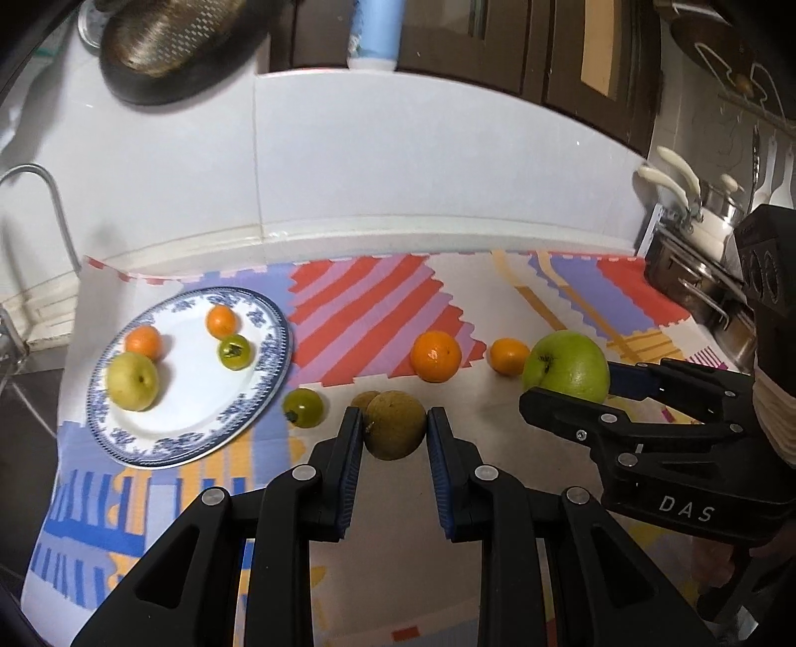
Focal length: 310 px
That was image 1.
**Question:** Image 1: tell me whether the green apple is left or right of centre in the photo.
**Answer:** Right

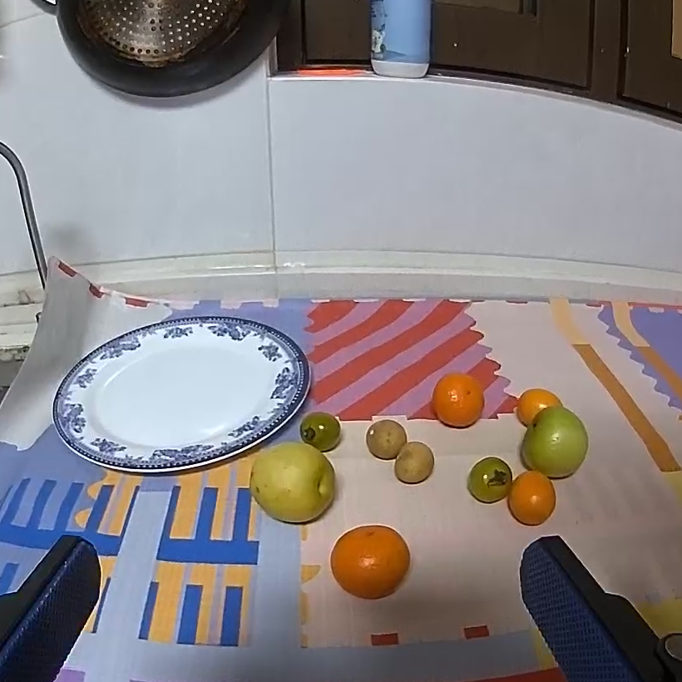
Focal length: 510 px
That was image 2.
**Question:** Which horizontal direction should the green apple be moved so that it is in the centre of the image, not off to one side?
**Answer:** Left

